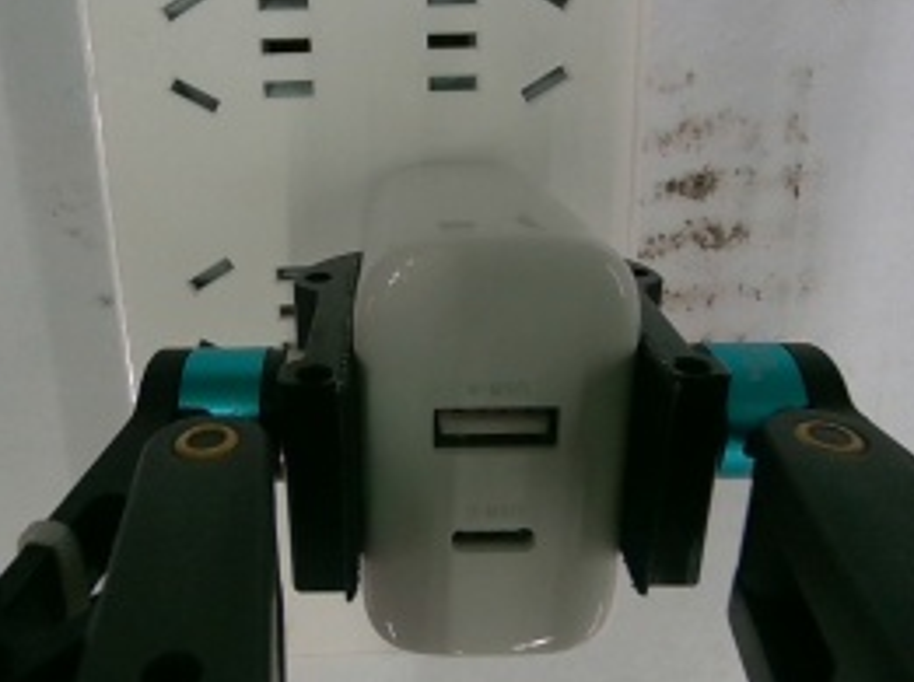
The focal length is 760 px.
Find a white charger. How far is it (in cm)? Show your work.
Pixel: (499, 299)
Endpoints: (365, 409), (628, 409)
Apparent size = 628 - 365 = 263 px
Physical size ~ 2.9 cm
Depth = focal length * physical size / apparent size = 760 * 2.9 / 263 = 8.4 cm
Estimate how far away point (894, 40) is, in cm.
14.7
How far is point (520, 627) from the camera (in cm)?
9.1
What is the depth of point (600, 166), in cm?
12.2
